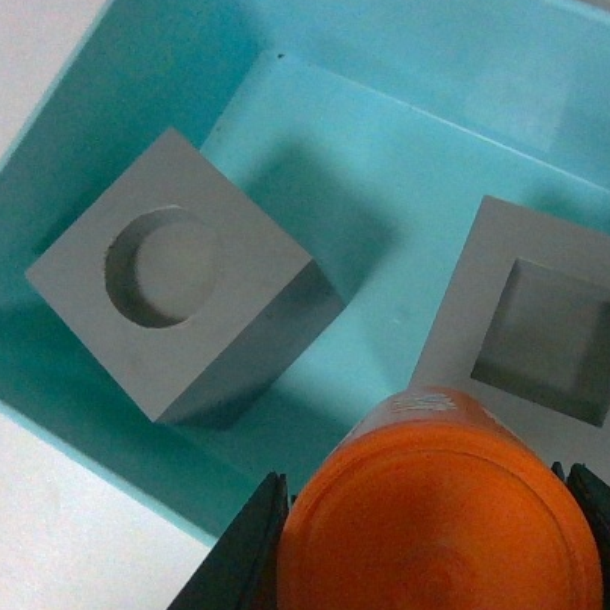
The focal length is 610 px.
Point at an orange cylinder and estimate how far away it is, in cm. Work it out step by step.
Pixel: (441, 566)
Edge pixels: (280, 546), (595, 546)
Size in the image = 595 - 280 = 315 px
Actual size ~ 4.3 cm
Distance = focal length * actual size / size in the image = 610 * 4.3 / 315 = 8.3 cm
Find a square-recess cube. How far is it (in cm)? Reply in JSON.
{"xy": [565, 326], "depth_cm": 23.0}
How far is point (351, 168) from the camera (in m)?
0.329
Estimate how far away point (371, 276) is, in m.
0.315
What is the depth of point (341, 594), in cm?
8.2
